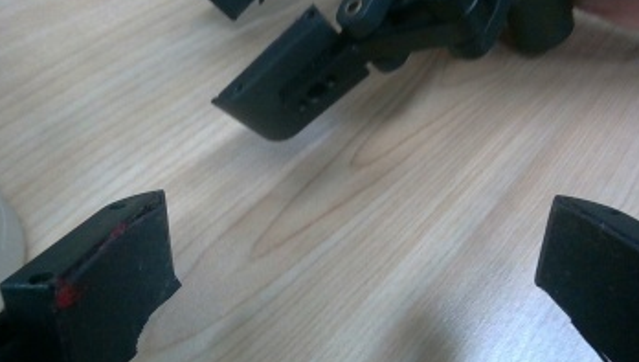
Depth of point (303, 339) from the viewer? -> 11 cm.
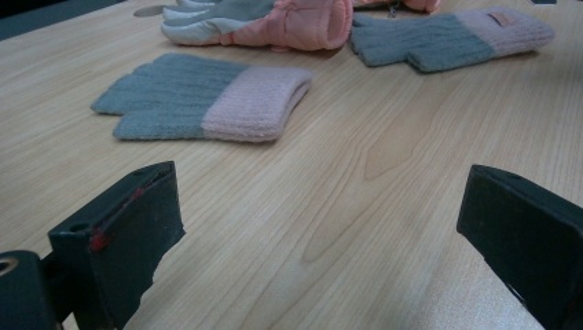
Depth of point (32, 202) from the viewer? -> 17 cm.
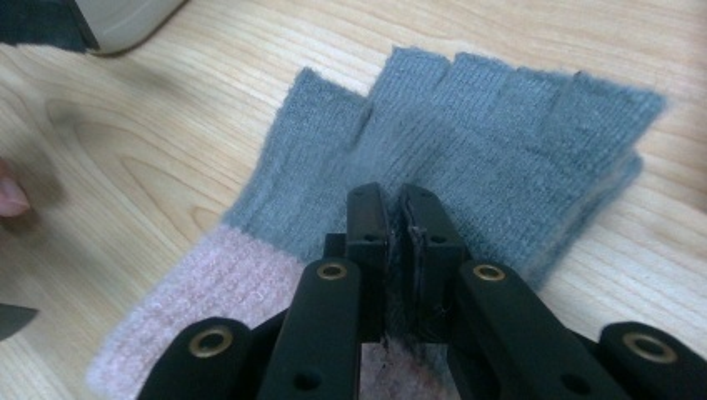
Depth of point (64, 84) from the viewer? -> 19 cm.
